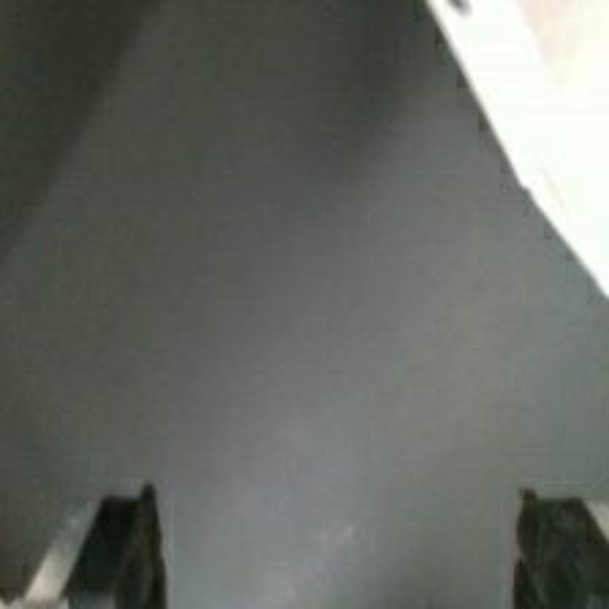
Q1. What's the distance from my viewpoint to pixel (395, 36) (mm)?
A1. Pixel (395, 36) lies at roughly 117 mm from the camera.

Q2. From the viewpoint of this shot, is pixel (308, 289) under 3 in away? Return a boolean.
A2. False

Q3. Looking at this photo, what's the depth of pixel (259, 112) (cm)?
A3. Pixel (259, 112) sits 12.3 cm from the camera.

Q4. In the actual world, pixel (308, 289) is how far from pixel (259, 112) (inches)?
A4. In the real scene, pixel (308, 289) and pixel (259, 112) are separated by 1.3 in, point to point.

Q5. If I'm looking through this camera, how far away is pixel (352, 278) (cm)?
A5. The camera sees pixel (352, 278) at a depth of 13.5 cm.

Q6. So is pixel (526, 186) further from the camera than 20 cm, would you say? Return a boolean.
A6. False

